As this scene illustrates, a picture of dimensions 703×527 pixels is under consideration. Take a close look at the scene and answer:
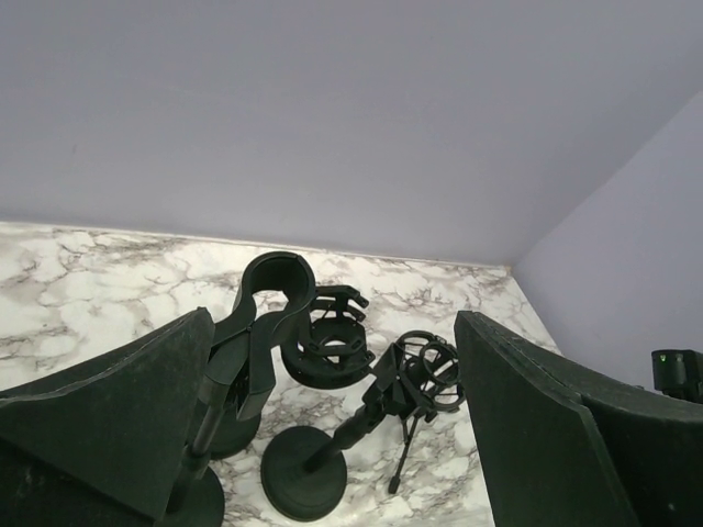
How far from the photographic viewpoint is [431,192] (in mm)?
797

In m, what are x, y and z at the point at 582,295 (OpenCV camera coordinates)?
(0.522, 0.062, 0.977)

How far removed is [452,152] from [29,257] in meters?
0.637

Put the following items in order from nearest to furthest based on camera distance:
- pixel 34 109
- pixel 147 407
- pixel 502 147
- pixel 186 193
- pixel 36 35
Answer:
1. pixel 147 407
2. pixel 36 35
3. pixel 34 109
4. pixel 186 193
5. pixel 502 147

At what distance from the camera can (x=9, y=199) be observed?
1.794 feet

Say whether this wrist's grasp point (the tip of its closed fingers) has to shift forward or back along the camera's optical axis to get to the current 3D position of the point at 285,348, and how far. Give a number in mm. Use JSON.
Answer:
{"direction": "forward", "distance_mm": 239}

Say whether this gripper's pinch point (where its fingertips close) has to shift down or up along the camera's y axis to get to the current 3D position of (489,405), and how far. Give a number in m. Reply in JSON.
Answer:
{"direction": "down", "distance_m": 0.018}

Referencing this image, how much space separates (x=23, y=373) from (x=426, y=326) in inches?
23.88

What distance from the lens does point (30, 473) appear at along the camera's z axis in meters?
0.064

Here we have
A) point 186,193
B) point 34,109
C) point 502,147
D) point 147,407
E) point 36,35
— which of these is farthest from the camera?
point 502,147

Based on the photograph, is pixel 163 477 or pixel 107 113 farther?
pixel 107 113

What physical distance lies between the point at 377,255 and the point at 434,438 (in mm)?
378

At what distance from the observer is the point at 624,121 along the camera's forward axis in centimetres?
80.8

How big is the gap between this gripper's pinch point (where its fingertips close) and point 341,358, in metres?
0.247

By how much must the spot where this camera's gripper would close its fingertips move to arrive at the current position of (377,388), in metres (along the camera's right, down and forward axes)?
(0.026, 0.086, 0.227)

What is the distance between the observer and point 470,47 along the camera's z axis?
0.582 meters

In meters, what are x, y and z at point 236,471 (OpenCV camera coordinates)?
(-0.136, 0.234, 0.492)

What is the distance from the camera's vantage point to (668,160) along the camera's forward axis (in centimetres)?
84.5

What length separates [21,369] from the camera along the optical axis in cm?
45.7

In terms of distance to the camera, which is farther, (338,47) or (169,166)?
(169,166)

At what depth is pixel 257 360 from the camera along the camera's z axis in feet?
0.733

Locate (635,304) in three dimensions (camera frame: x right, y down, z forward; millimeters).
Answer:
(583, 75, 884)

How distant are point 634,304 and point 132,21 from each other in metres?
0.982

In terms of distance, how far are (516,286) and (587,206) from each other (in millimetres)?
243

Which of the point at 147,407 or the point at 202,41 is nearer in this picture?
the point at 147,407

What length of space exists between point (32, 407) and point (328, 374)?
32.1cm

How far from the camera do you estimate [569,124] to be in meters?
0.767
